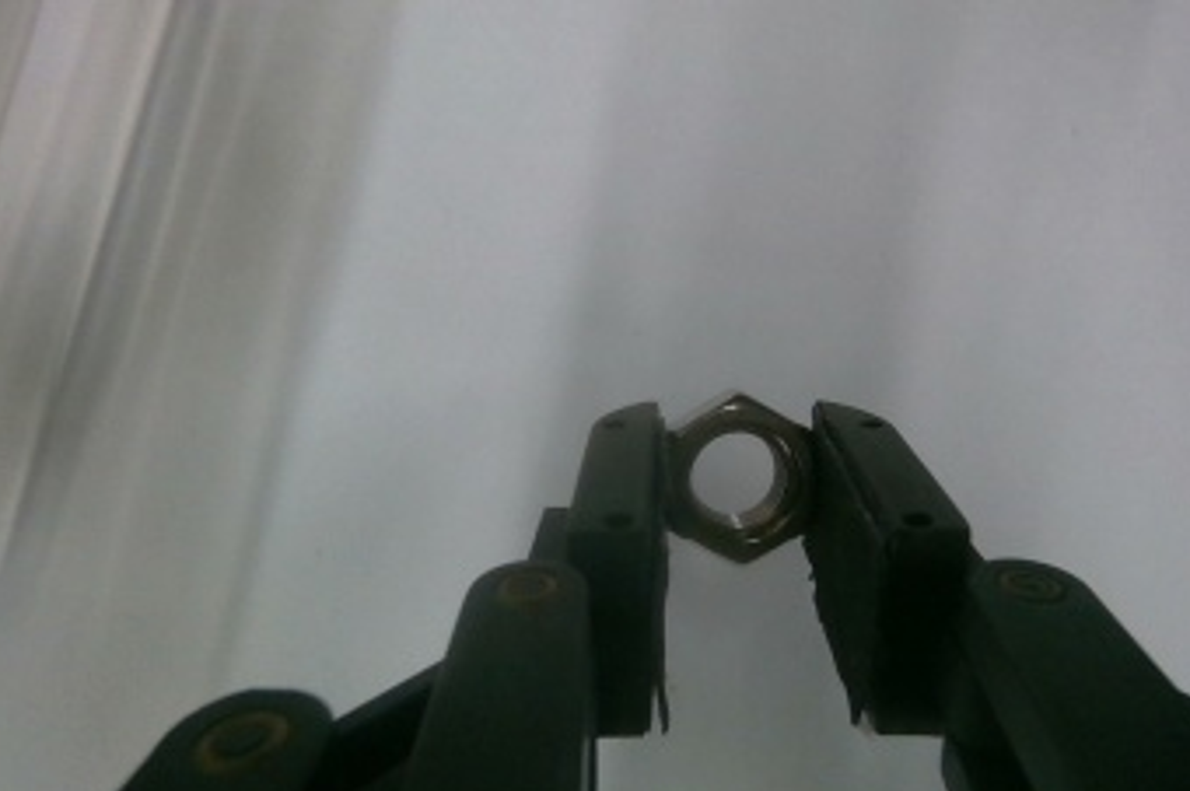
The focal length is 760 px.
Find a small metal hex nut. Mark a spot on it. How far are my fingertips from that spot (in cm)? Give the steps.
Where the fingertips would meet: pixel (734, 464), depth ≈ 11.2 cm
Small metal hex nut: pixel (743, 533), depth ≈ 9.9 cm
Ahead = object depth − fingertip depth = 9.9 − 11.2 = -1.3 cm
Right of the fingertips ≈ 0.0 cm
Down from the fingertips ≈ 0.8 cm
Distance = √(ahead² + right² + down²) = √((-1.3)² + 0.0² + 0.8²) = 1.5 cm
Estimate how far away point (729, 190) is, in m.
0.144
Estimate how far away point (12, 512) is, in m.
0.119
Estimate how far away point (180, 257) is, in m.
0.124
